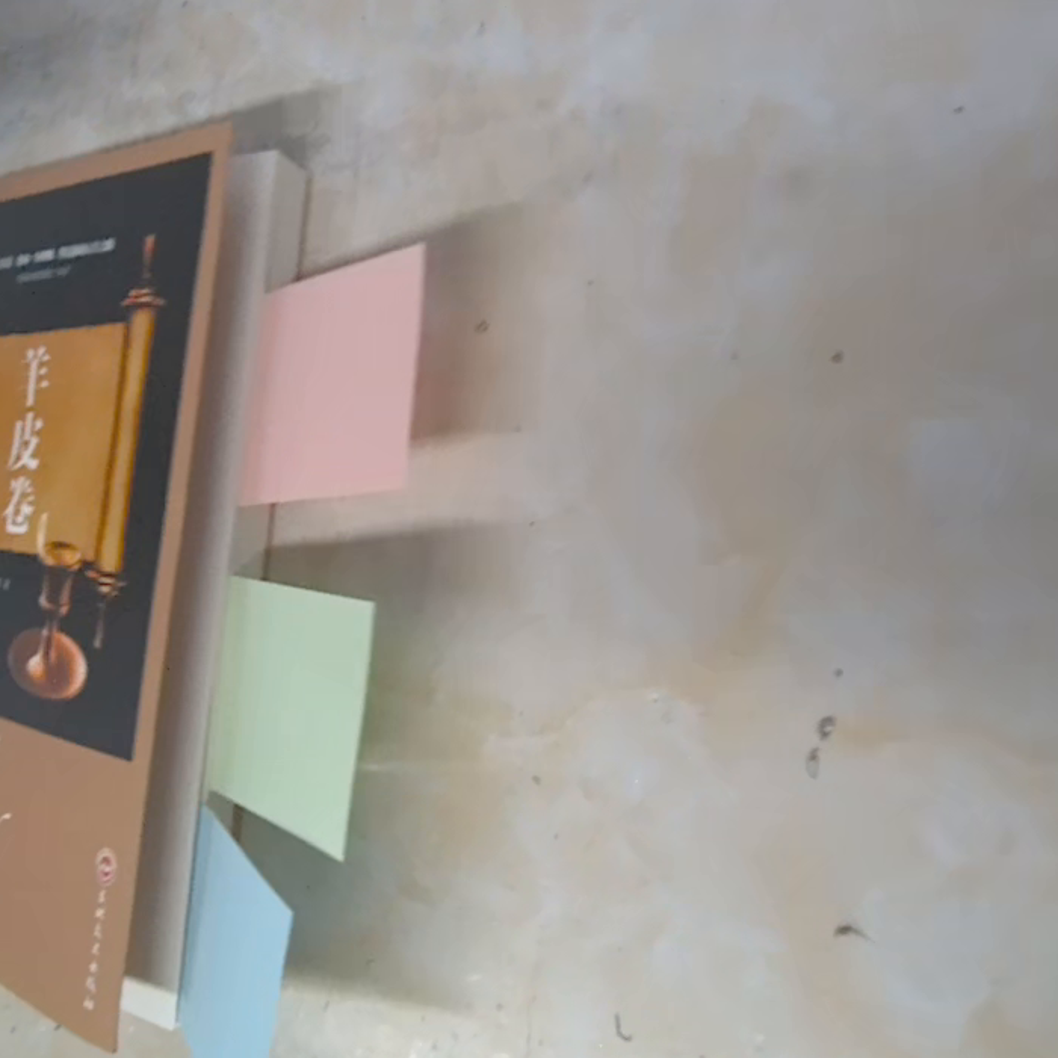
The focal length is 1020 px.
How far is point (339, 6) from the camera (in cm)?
26.5
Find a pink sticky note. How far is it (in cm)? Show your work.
Location: (334, 369)
Opposite edges: (323, 498), (342, 267)
Span in the image = √((342 − 323)² + (498 − 267)²) = 232 px
Actual span ≈ 5.3 cm
Depth = focal length × actual span ÷ span in the image = 1020 × 5.3 ÷ 232 = 23.3 cm
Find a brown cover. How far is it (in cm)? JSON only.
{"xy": [43, 476], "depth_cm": 26.5}
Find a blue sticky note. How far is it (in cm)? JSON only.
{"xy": [233, 968], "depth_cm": 22.9}
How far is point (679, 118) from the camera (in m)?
0.220
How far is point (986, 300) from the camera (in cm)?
18.9
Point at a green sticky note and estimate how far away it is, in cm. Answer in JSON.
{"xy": [293, 640], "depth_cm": 24.1}
